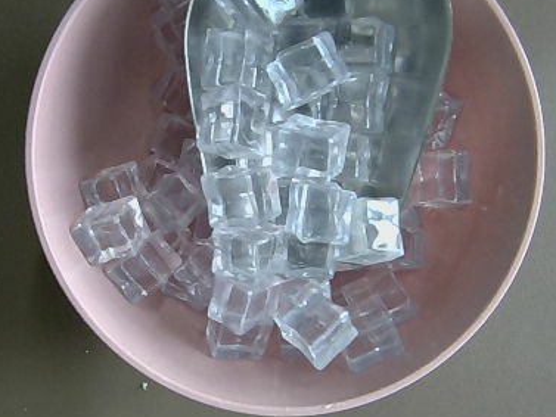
Q: How far from the camera would you say the point at (31, 324) is?
A: About 343 millimeters
Q: Is the point at (221, 56) set back farther from the camera than the point at (182, 304)? (Y/N)
A: N
Q: I'd like the distance from the camera to the point at (255, 335).
A: About 293 millimeters
Q: How far back from the lens is the point at (108, 221)?
A: About 276 millimeters
Q: the depth at the point at (336, 74)?
A: About 259 millimeters
Q: If I drew a straight line from the point at (185, 380) to the point at (182, 304), how long would it be?
A: About 53 millimeters
Q: How much distance lies between the point at (255, 335) and the point at (108, 221), point to point?
A: About 80 millimeters
